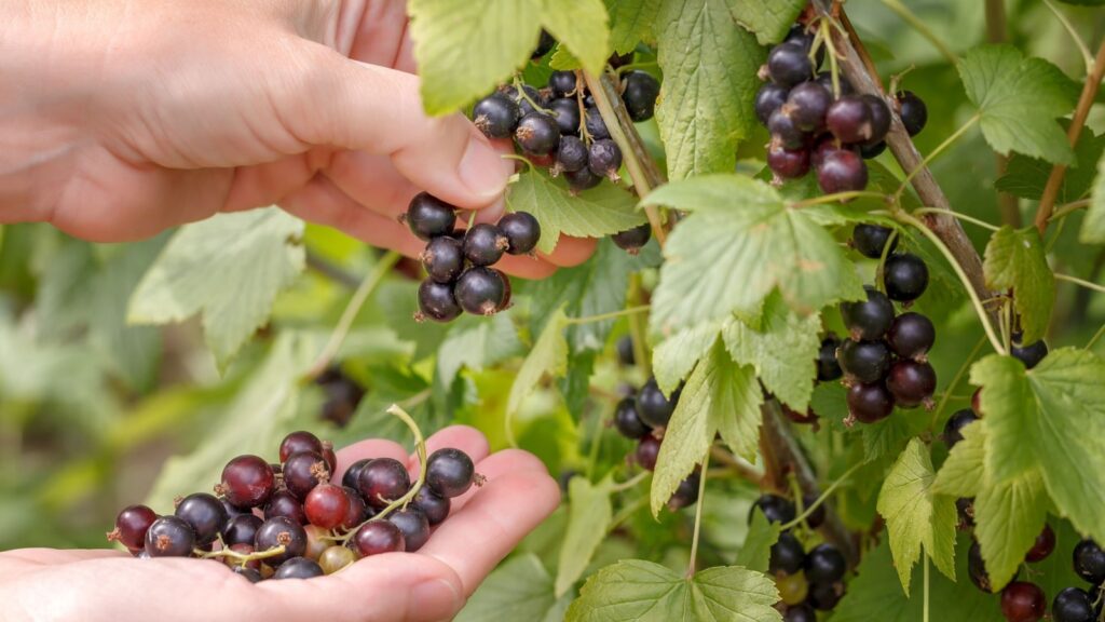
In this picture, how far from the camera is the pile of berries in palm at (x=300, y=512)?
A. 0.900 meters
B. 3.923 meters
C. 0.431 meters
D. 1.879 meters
C
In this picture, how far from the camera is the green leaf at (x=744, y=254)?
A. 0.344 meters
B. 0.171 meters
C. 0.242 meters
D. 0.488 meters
A
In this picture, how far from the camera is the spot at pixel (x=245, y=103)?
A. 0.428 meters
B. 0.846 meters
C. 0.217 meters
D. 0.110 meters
A
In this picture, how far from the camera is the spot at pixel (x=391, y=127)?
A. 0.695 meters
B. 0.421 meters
B
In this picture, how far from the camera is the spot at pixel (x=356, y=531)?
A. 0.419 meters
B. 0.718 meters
A
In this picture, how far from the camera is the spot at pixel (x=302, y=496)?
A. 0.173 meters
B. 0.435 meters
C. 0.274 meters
B
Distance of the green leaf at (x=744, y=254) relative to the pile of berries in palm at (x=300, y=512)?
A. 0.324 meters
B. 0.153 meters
B
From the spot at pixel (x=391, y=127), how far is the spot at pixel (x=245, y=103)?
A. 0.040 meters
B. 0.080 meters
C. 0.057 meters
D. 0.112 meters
A
